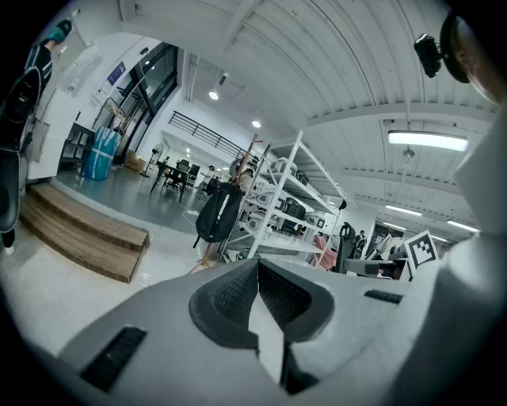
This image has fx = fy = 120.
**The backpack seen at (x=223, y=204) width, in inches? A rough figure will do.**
12 in

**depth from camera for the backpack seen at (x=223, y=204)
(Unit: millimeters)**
1132 mm

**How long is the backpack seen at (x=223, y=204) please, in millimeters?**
579 mm

